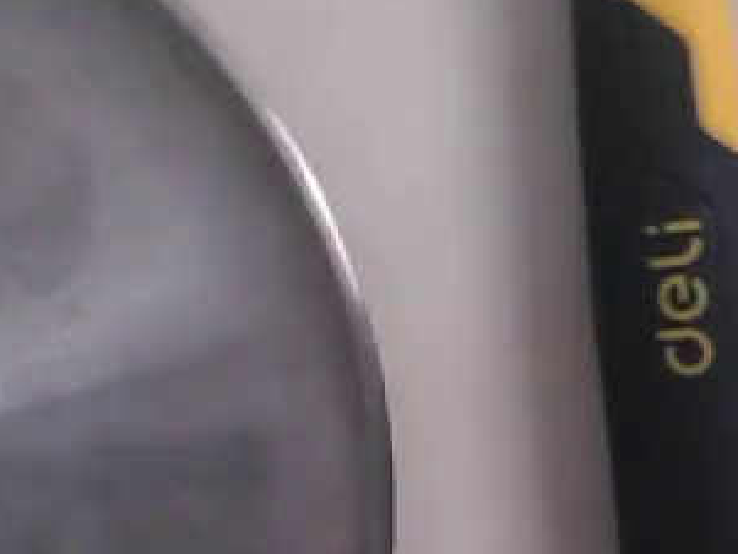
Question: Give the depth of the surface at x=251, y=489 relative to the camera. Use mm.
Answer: 244 mm

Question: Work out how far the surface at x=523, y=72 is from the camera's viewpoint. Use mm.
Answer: 238 mm

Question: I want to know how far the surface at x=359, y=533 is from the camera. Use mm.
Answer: 237 mm

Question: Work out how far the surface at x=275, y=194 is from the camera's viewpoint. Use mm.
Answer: 235 mm

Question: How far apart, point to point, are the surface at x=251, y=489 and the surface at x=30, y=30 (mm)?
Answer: 104 mm

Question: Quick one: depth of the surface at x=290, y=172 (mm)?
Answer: 246 mm

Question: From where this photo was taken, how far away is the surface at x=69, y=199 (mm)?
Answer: 252 mm

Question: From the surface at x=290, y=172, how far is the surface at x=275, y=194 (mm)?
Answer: 13 mm

